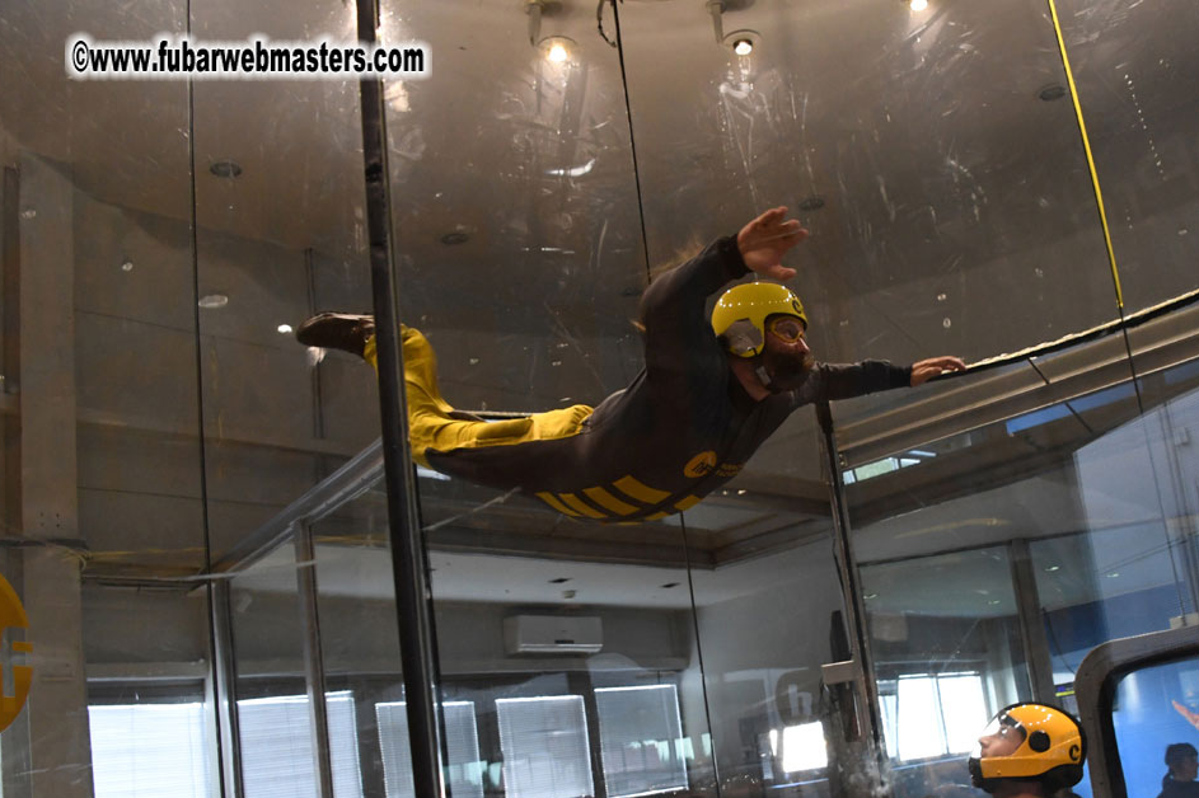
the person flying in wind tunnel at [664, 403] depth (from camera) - 12.4 feet.
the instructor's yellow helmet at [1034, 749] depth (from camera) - 14.1 feet.
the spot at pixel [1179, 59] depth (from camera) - 15.3 feet.
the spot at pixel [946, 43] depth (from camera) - 15.3 feet.
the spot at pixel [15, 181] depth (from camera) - 12.0 feet.
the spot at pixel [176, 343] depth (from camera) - 11.9 feet.
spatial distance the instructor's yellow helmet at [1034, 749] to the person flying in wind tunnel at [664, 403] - 5.0 feet.
